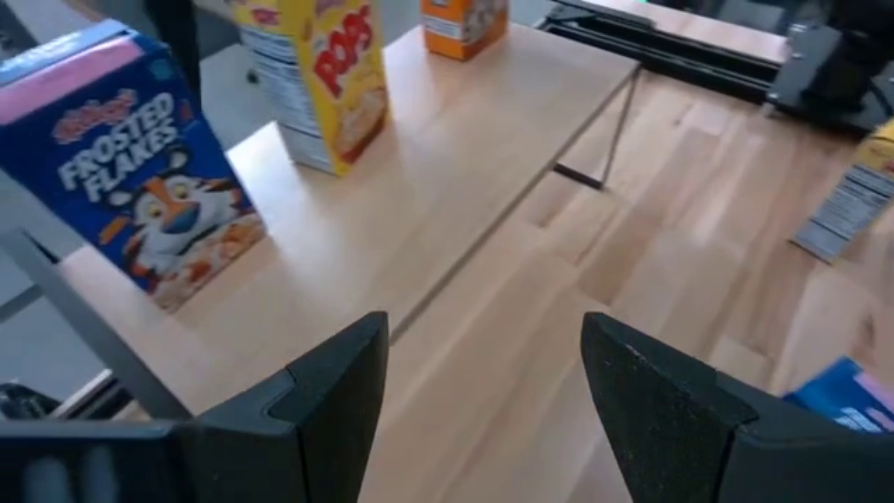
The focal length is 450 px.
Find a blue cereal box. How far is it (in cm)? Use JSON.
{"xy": [109, 147], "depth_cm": 18.3}
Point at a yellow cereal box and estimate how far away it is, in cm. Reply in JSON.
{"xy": [312, 39], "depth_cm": 23.6}
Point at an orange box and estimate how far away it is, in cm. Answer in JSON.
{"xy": [464, 23], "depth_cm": 35.4}
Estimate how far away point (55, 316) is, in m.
1.434
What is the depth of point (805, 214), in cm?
45.6
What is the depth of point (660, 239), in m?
0.445
